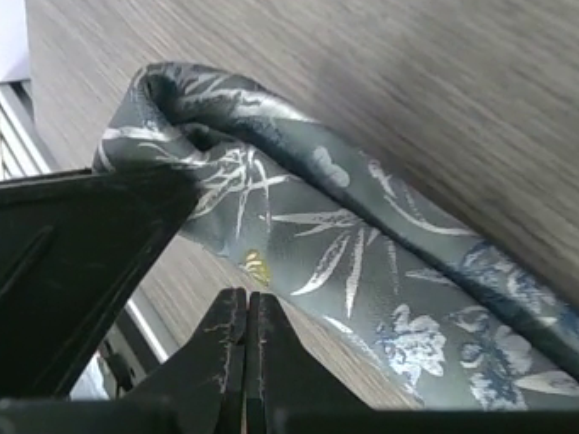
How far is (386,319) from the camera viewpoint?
146 millimetres

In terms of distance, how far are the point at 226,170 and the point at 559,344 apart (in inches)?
3.23

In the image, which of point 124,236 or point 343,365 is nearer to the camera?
point 124,236

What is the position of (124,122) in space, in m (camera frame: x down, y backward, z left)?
(-0.022, -0.156, 0.039)

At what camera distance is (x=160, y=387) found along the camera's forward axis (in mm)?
88

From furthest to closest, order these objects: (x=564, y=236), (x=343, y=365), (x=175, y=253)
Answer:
(x=175, y=253) > (x=343, y=365) > (x=564, y=236)

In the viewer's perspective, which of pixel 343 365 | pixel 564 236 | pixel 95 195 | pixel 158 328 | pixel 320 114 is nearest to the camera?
pixel 564 236

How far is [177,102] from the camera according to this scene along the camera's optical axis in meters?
0.16

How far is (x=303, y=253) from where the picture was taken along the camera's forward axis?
15.4 centimetres

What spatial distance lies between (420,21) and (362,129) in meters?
0.03

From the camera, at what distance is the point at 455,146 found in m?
0.14

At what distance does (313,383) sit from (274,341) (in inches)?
0.77

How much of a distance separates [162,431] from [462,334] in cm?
10.7

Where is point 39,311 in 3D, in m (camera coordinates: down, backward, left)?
(0.021, -0.144, 0.055)

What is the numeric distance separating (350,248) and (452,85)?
0.136 feet

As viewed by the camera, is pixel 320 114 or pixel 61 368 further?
pixel 320 114

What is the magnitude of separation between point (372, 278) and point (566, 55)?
0.195 ft

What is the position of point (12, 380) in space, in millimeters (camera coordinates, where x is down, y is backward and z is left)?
(35, -140, 60)

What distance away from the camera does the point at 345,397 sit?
0.281 ft

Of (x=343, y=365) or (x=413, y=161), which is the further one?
(x=343, y=365)

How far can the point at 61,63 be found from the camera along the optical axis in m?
0.35

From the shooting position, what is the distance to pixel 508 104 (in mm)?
131

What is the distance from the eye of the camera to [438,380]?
0.14m
